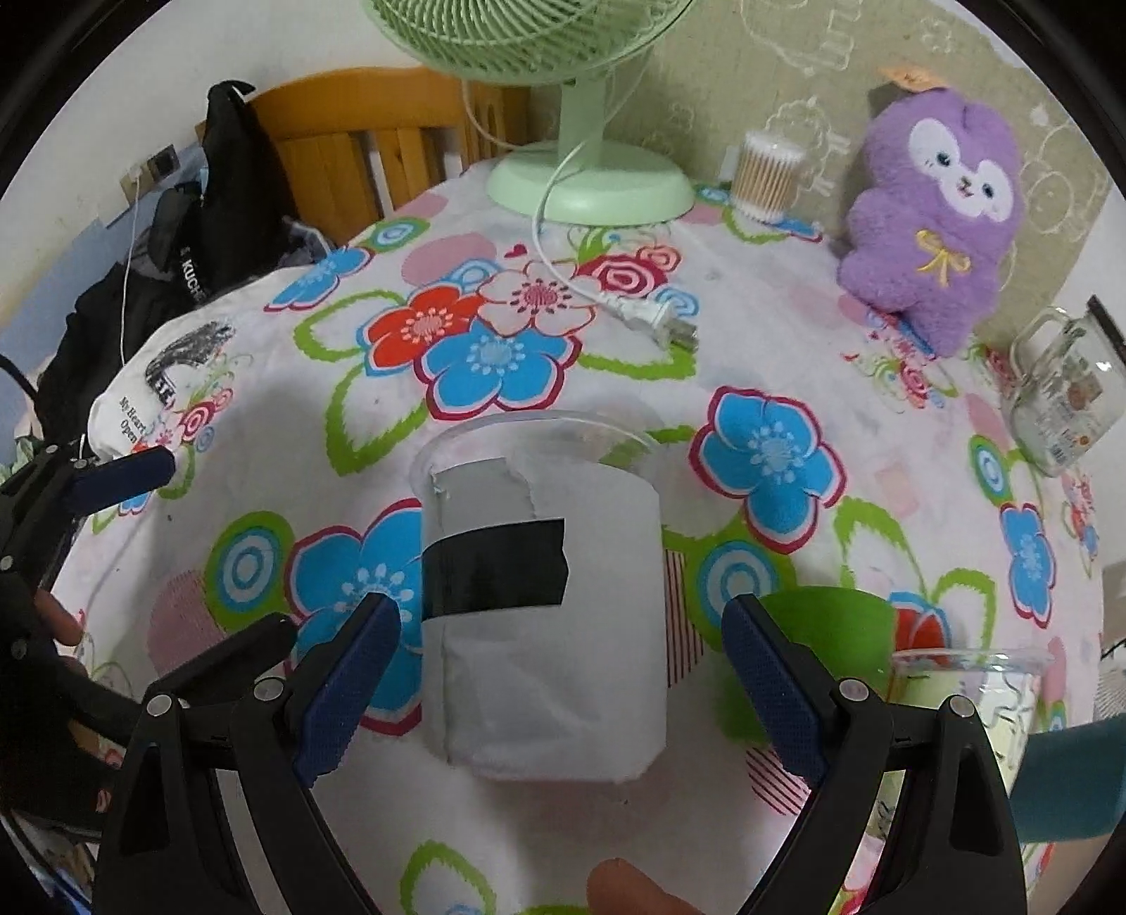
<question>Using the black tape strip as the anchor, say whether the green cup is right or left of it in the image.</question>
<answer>right</answer>
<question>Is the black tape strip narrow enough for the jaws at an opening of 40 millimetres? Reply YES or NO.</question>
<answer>YES</answer>
